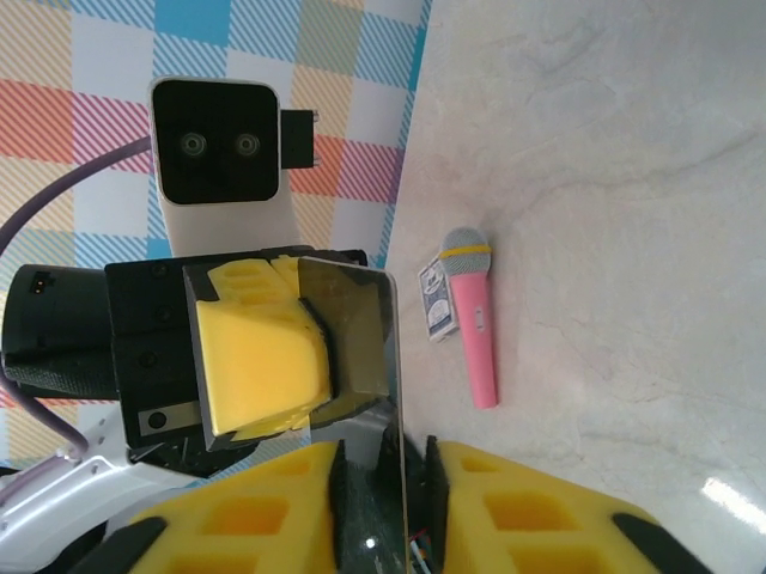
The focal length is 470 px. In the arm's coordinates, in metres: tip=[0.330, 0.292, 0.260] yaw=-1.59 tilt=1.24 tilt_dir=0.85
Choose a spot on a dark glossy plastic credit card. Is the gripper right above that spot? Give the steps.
Dark glossy plastic credit card: pixel (353, 323)
Going straight down, the gripper lands at: (384, 465)
Offset right in the image ≈ 0.000 m
Offset up in the image ≈ 0.028 m
Image right, in the arm's axes = (cos(yaw), sin(yaw)) = (cos(-1.59), sin(-1.59)) = (-0.019, -1.000)
Image up, in the arm's axes = (-sin(yaw), cos(yaw)) = (1.000, -0.019)
Move = offset right × image right + offset up × image up = 0.000 × (-0.019, -1.000) + 0.028 × (1.000, -0.019) = (0.028, -0.001) m
New position = tip + move = (0.330, 0.292) + (0.028, -0.001) = (0.358, 0.291) m
Distance to move = √(0.028² + (-0.001)²) = 0.028 m
Lined up (within 0.02 m)? 0.028 ≥ 0.02, so no
